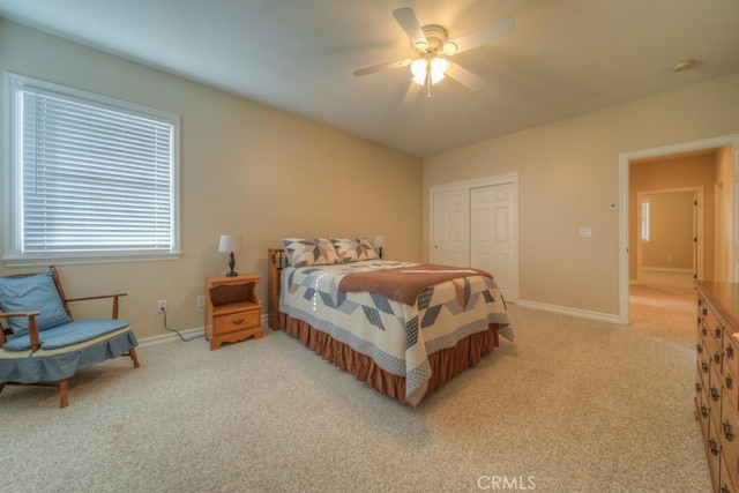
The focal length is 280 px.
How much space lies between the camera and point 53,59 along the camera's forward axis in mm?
2279

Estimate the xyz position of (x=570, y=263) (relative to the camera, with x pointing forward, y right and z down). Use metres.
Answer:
(3.74, 2.74, 0.24)

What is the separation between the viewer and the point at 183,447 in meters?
1.41

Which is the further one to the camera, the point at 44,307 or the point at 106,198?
the point at 106,198

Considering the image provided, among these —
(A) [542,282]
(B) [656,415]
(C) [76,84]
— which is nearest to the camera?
(B) [656,415]

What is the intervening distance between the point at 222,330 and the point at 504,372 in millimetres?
2536

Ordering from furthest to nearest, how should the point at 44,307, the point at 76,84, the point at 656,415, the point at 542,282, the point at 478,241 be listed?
the point at 478,241, the point at 542,282, the point at 76,84, the point at 44,307, the point at 656,415

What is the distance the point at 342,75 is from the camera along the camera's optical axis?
9.02 feet

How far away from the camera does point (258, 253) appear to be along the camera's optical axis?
11.2 ft

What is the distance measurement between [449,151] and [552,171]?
175 cm

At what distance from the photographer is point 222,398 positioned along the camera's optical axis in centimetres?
183

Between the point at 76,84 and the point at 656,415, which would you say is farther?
the point at 76,84

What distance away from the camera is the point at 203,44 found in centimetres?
232

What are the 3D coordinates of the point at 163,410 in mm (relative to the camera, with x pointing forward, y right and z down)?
(1702, -1273, 1013)

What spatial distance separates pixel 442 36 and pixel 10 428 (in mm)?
3729

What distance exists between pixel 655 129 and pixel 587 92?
0.90m

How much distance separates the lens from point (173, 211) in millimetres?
2832

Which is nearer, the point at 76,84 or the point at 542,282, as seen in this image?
the point at 76,84

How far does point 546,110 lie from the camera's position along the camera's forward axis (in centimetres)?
346

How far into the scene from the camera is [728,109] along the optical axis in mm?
2738

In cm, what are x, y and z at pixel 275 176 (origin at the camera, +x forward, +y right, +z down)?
(352, -120, -90)

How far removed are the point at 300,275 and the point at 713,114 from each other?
4525mm

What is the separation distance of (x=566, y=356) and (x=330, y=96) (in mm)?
3534
